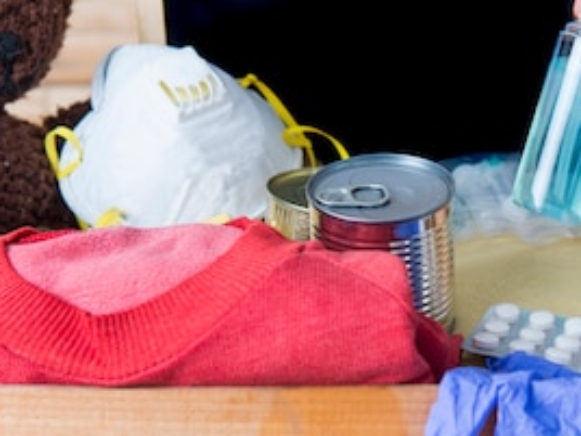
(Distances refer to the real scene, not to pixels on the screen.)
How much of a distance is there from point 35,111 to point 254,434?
857mm

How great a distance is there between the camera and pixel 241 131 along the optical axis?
1.09 metres

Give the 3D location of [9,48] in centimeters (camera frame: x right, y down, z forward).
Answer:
(-18, -11, 107)

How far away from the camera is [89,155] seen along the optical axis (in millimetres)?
1106

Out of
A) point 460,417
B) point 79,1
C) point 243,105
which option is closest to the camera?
point 460,417

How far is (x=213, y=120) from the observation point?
1.08m

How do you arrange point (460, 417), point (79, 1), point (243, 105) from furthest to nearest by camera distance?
point (79, 1) → point (243, 105) → point (460, 417)

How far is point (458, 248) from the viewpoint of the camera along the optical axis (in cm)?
112

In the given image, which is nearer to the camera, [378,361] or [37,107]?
[378,361]

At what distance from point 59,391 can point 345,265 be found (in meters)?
0.16

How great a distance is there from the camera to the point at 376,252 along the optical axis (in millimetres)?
886

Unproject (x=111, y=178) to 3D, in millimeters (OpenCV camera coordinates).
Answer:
(-115, -25, 1085)

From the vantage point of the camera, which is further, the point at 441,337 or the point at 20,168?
the point at 20,168

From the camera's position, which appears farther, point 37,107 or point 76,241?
point 37,107

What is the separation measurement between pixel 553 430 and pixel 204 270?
200 mm

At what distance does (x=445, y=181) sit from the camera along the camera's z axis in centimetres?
96

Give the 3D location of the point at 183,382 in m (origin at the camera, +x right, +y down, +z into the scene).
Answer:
(-0.05, 0.08, 0.86)

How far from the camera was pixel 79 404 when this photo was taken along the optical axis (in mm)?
850

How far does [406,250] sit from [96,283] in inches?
6.6

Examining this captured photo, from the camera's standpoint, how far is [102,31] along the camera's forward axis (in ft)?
5.29

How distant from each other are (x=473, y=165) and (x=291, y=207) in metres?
0.24

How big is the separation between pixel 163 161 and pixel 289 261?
235 mm

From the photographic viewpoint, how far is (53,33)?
1.09 m
